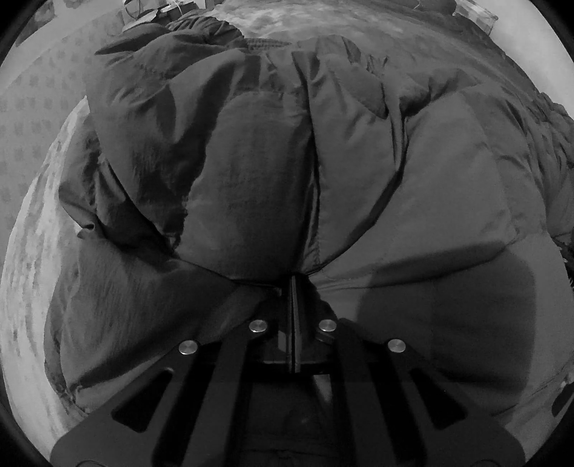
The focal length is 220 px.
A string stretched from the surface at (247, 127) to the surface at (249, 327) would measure 85 mm.
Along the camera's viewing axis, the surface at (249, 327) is 73 mm out.
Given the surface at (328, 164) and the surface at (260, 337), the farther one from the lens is the surface at (328, 164).
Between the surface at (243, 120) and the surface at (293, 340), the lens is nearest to the surface at (293, 340).
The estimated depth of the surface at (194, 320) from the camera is 84 mm.
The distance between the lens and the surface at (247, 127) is 92 mm.
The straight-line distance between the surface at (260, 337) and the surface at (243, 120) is 92 mm.
